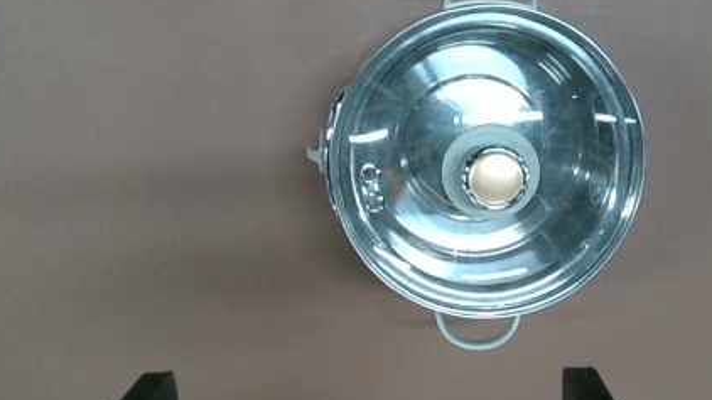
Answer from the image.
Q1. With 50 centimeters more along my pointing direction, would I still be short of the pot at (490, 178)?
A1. Nope

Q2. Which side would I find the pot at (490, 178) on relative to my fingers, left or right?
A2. Right

